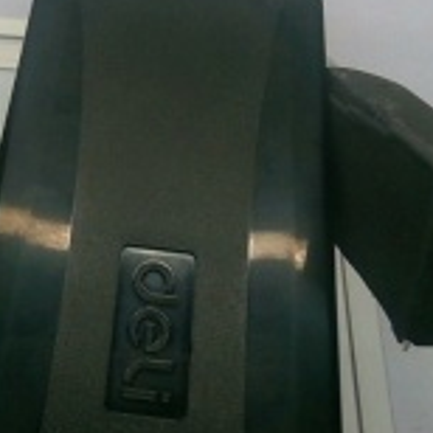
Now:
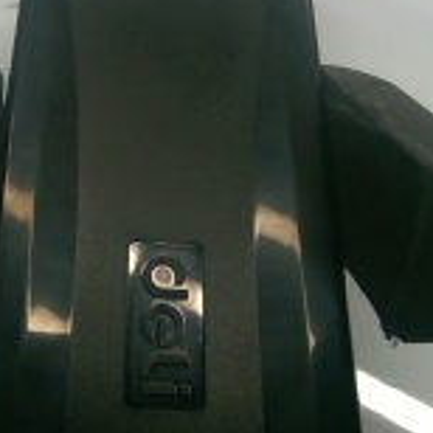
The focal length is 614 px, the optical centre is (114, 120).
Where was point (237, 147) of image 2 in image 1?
moved
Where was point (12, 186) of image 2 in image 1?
moved
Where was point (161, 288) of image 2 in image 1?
moved
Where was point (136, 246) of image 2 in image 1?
moved
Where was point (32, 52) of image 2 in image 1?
on the gripper
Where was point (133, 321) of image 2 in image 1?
moved
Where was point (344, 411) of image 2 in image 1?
on the gripper
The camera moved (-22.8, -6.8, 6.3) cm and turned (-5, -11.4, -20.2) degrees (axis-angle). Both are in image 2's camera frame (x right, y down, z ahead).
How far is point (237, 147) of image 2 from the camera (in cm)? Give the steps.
Same point in image 1: it moved, so can't triangulate
Depth ≈ 8.4 cm
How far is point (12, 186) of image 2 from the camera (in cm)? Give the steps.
Same point in image 1: it moved, so can't triangulate
Depth ≈ 8.3 cm
